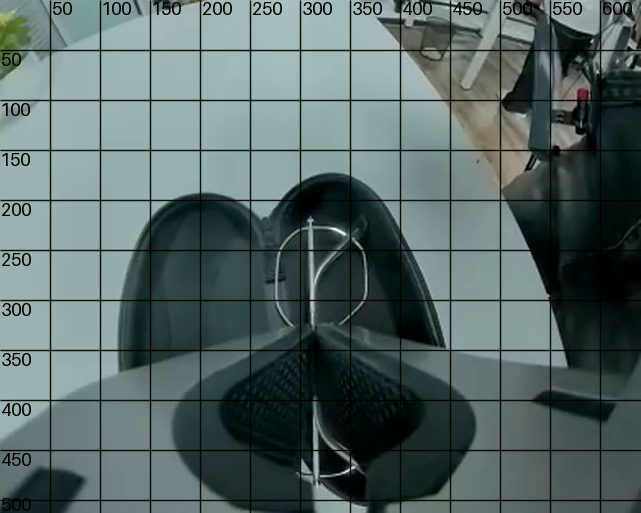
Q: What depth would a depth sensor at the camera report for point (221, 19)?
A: ~9.4 inches.
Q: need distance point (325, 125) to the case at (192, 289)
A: ~5.9 inches.
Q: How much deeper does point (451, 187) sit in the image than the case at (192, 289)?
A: ~1.2 inches.
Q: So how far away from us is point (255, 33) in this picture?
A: ~8.7 inches.
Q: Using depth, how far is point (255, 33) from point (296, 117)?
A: ~6.9 inches.
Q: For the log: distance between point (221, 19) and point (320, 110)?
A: ~10.5 inches.
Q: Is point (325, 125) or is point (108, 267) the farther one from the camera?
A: Point (325, 125).
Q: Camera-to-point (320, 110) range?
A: ~7.1 inches.
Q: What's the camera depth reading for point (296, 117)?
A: ~7.0 inches.
